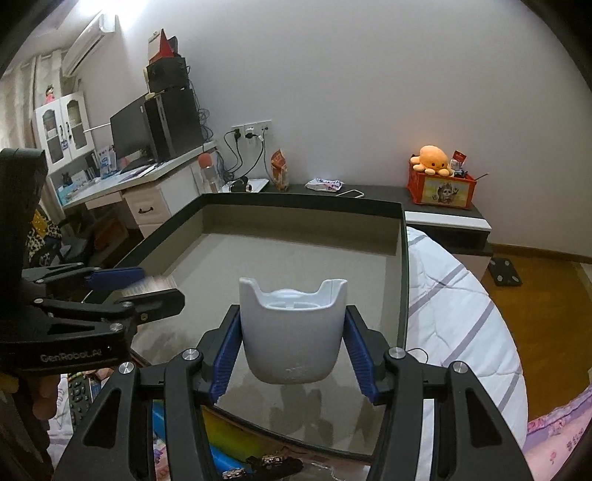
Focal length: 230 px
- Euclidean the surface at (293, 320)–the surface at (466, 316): 17 cm
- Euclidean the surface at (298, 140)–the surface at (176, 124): 65 cm
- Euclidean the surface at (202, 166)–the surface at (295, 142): 50 cm
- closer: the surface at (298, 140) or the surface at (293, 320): The surface at (293, 320)
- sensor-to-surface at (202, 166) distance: 100 cm
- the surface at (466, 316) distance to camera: 16 cm
